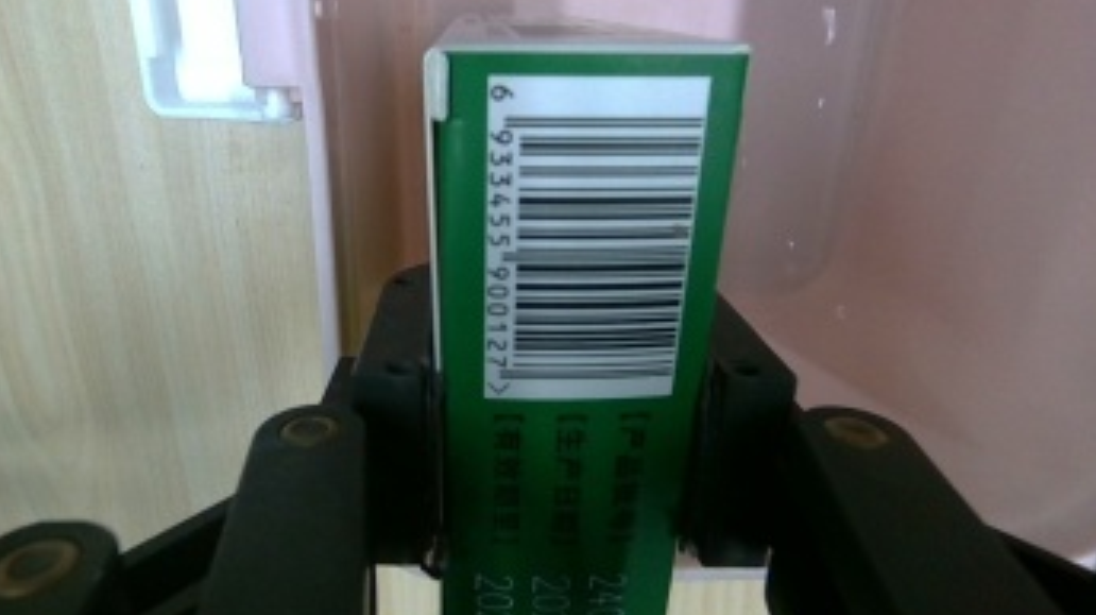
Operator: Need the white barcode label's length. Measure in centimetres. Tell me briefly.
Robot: Probably 3.4 centimeters.
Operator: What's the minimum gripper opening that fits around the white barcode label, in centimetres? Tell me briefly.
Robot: 2.1 centimeters
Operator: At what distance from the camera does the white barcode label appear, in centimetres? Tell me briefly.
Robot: Roughly 6.8 centimeters.
